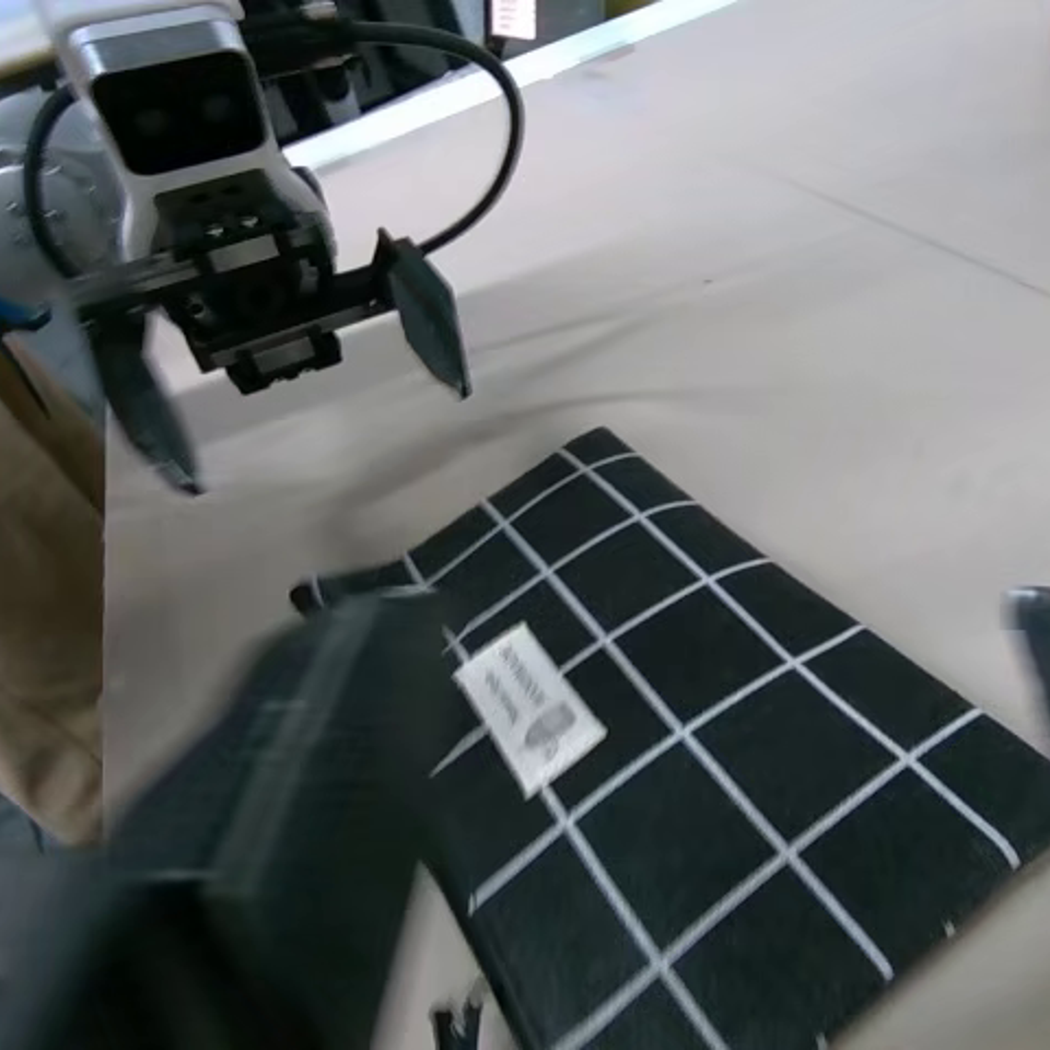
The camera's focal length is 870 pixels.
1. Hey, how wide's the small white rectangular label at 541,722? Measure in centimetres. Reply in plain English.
The real width of the small white rectangular label at 541,722 is roughly 2.4 centimetres.
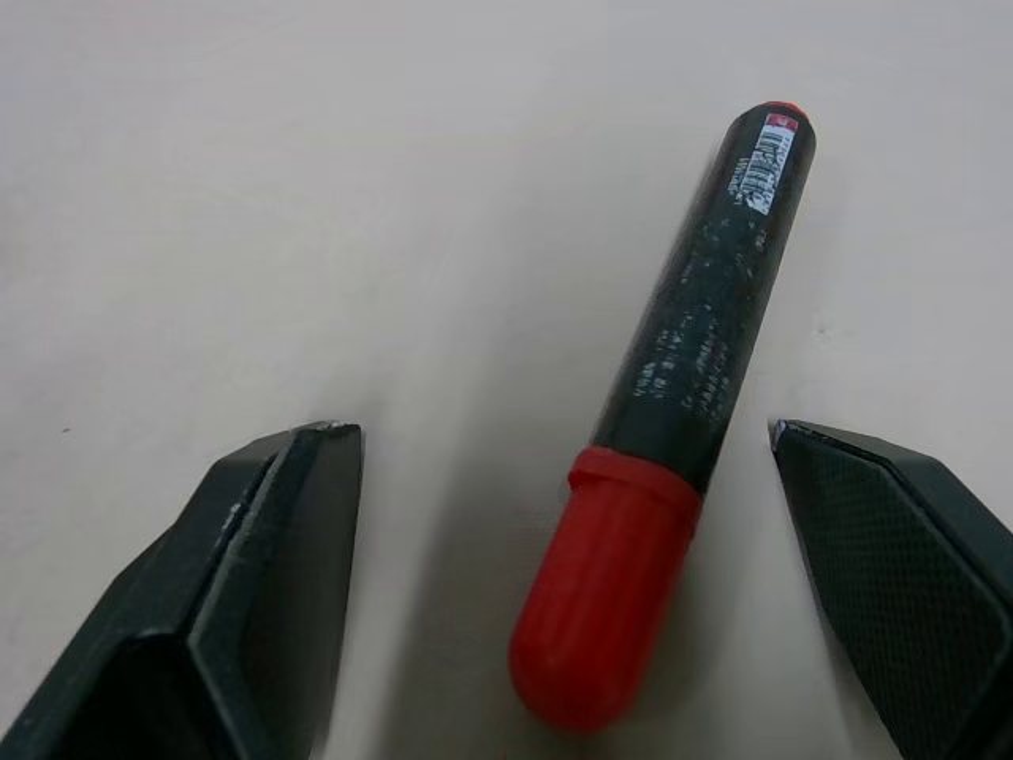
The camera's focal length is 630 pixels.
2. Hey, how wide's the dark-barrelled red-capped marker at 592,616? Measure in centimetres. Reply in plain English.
The real width of the dark-barrelled red-capped marker at 592,616 is roughly 1.7 centimetres.
